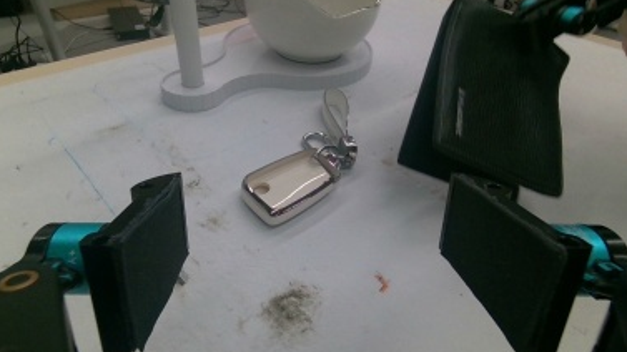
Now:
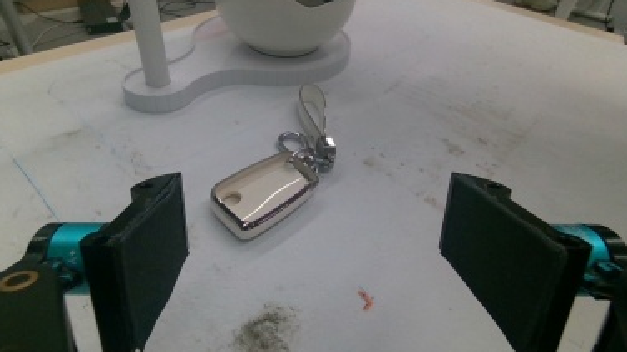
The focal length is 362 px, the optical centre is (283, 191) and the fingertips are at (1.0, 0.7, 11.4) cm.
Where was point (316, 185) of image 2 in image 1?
[338, 179]
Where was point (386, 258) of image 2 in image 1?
[402, 247]
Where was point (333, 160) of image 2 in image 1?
[355, 158]
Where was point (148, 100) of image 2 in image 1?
[184, 99]
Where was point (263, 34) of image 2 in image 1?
[290, 41]
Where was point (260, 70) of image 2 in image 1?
[286, 75]
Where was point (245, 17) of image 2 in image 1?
[273, 25]
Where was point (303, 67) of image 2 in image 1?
[327, 72]
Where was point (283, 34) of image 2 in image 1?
[309, 41]
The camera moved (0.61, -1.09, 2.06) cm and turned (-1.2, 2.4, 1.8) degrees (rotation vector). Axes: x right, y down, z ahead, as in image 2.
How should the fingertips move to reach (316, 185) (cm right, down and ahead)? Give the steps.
Same point in image 1: (338, 179)
Lens distortion: small
With the camera's turn undone = (338, 179) rotated by (1.2, -2.4, -1.8) degrees = (322, 170)
Shift in y = 170 - 185 = -15 px
Pixels from centre = 170 - 191 = -21 px
Depth = (focal length × move down - pixels from centre × move ahead) / shift = (362 × (-1.09) - (-21) × 2.06) / (-15) = (-394.58 - (-43.26)) / (-15) = -351.32 / (-15) = 23.4 cm
Right of the camera = (x - centre x) × depth / focal length = (316 - 283) × 23.4 / 362 = 2.1 cm
Down from the camera = (y - centre y) × depth / focal length = (185 - 191) × 23.4 / 362 = -0.4 cm
From the fingertips = (right, down, depth) - fingertips = (2.1, -0.4, 23.4) - (1.0, 0.7, 11.4) = (1.1, -1.1, 12.0) cm
Between the fingers? no
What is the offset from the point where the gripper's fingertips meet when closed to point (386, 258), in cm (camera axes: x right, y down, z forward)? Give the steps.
Same point in image 1: (402, 247)
Lens distortion: small
With the camera's turn undone = (402, 247) rotated by (1.2, -2.4, -1.8) degrees = (387, 235)
Shift in y = 235 - 258 = -23 px
Pixels from centre = 235 - 191 = 44 px
Depth = (focal length × move down - pixels from centre × move ahead) / shift = (362 × (-1.09) - 44 × 2.06) / (-23) = (-394.58 - 90.64) / (-23) = -485.22 / (-23) = 21.1 cm
Right of the camera = (x - centre x) × depth / focal length = (386 - 283) × 21.1 / 362 = 6.0 cm
Down from the camera = (y - centre y) × depth / focal length = (258 - 191) × 21.1 / 362 = 3.9 cm
From the fingertips = (right, down, depth) - fingertips = (6.0, 3.9, 21.1) - (1.0, 0.7, 11.4) = (5.0, 3.2, 9.7) cm
Between the fingers? no
